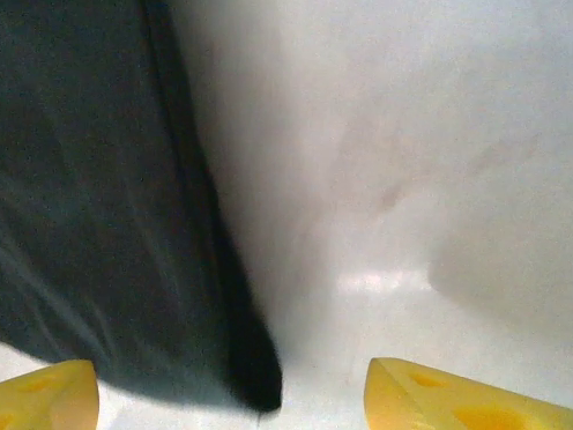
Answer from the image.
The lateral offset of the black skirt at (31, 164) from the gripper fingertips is 3in to the left.
